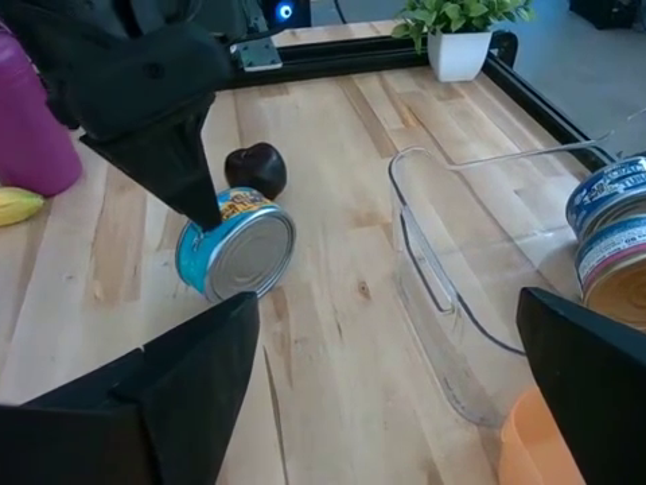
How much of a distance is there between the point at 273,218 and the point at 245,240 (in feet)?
0.083

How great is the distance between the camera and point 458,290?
342mm

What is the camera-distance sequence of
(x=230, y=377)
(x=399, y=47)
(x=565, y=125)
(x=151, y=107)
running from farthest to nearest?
(x=399, y=47) > (x=565, y=125) > (x=151, y=107) > (x=230, y=377)

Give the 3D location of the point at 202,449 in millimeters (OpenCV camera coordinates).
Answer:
(-21, 36, 78)

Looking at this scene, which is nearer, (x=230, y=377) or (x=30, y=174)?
(x=230, y=377)

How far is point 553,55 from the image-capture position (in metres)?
2.604

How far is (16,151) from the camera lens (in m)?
0.407

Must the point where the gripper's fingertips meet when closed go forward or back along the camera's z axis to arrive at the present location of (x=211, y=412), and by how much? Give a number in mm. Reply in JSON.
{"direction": "back", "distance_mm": 27}

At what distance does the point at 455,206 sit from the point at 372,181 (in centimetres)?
8.8

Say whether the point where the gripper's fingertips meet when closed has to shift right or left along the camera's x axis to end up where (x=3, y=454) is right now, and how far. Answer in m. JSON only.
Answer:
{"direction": "left", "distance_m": 0.047}

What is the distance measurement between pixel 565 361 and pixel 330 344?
240 millimetres

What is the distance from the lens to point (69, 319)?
342 mm

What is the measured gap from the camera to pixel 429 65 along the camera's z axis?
62.5 cm

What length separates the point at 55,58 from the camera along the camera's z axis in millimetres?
207

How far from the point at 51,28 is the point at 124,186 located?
26.6 centimetres

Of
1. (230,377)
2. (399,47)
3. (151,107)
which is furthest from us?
(399,47)

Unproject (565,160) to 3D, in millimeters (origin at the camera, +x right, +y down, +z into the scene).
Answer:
(265, -89, 455)

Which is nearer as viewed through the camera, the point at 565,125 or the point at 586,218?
the point at 586,218

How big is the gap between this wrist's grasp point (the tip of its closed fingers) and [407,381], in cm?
20.2

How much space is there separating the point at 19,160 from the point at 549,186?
0.503 meters

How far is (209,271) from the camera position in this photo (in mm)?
287

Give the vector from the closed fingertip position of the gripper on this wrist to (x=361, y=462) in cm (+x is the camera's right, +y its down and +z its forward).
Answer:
(0.4, 11.3, 15.0)

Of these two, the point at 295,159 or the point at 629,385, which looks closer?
the point at 629,385

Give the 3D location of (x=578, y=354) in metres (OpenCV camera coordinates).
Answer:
(0.049, 0.021, 0.080)

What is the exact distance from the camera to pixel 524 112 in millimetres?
527

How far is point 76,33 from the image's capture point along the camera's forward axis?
0.672ft

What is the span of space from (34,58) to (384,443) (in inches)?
10.80
